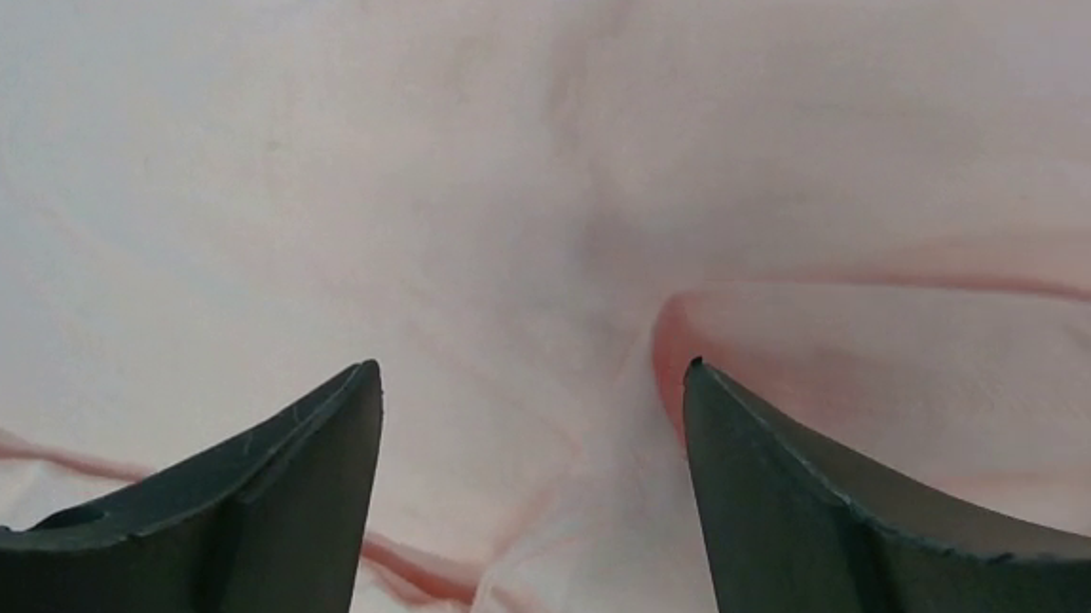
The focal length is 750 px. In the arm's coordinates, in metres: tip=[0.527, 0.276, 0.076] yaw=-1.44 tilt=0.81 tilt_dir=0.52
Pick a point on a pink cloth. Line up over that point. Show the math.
Pink cloth: pixel (524, 116)
Going straight down, the gripper lands at: (608, 330)
Gap right in the picture ≈ -0.022 m
Gap up in the picture ≈ 0.056 m
Picture right, in the arm's axes = (cos(yaw), sin(yaw)) = (cos(-1.44), sin(-1.44)) = (0.130, -0.991)
Picture up, in the arm's axes = (-sin(yaw), cos(yaw)) = (0.991, 0.130)
Move = gap right × picture right + gap up × picture up = -0.022 × (0.130, -0.991) + 0.056 × (0.991, 0.130) = (0.053, 0.029) m
Goal = tip + move = (0.527, 0.276) + (0.053, 0.029) = (0.580, 0.305) m
Distance to move = √(0.053² + 0.029²) = 0.060 m
Lined up already (within 0.02 m)? 0.060 ≥ 0.02, so no
